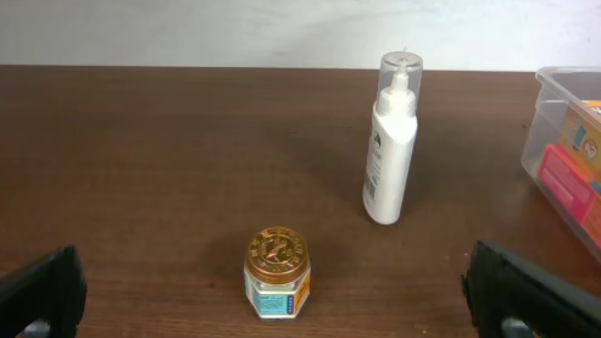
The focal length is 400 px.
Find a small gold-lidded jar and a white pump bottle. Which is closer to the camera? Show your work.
Small gold-lidded jar: at (276, 271), depth ≈ 24.6 cm
White pump bottle: at (390, 142), depth ≈ 29.7 cm
Comparison: 24.6 < 29.7
Closer: small gold-lidded jar
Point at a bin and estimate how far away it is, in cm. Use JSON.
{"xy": [557, 105], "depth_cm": 35.6}
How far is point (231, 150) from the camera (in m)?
0.441
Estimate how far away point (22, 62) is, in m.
0.669
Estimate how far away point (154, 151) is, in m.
0.440
